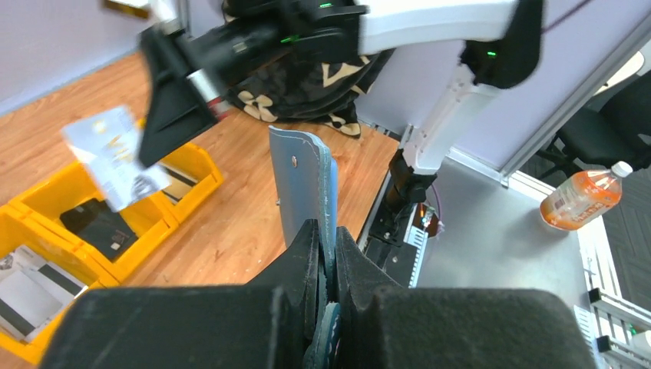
Question: Quick one: tapping the orange bottle located at (589, 194) to move it farther from the pale credit card located at (102, 136). left or right side, as seen in the image?
Answer: left

Question: Splitting the picture with one vertical line so the pale credit card located at (102, 136) and the orange bottle located at (589, 194) land on different sides, which side gets the pale credit card located at (102, 136): left or right?
Answer: left

Question: If you set aside whichever of the orange bottle located at (589, 194) and the pale credit card located at (102, 136) is farther from the camera, is the orange bottle located at (589, 194) what remains?
Answer: no

Question: Suppose one were moved onto the camera's line of sight to the other, both keeping their distances. Which of the pale credit card located at (102, 136) or the orange bottle located at (589, 194) would be blocked?
Answer: the orange bottle

Question: At the same range, which of the pale credit card located at (102, 136) or the orange bottle located at (589, 194) would return more points to a depth camera?
Answer: the orange bottle

